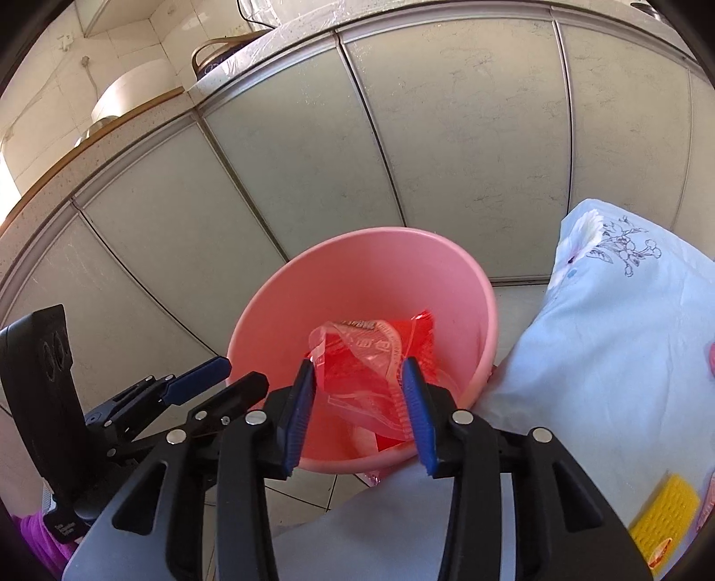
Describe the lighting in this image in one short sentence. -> The scene is fairly evenly lit, with a bright spot at the left edge.
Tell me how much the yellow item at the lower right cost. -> Can't tell from the photo.
Where along the depth axis is the point at [425, 393], counting from the camera? -> 9.3cm.
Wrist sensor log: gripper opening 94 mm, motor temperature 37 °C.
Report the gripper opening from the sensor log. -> The gripper opening is 94 mm.
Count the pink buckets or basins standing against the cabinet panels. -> Just one.
Check: the pink bucket at [492, 313] nearer than 8.6cm to camera? Write 1 for yes and 0 for no. -> 0
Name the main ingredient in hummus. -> Chickpeas.
Depth to the point at [552, 385], please. -> 12.6cm.
Is the distance from the camera to the spot at [376, 358] smaller than the distance from the camera to the point at [422, 255]? Write 1 for yes and 0 for no. -> 1
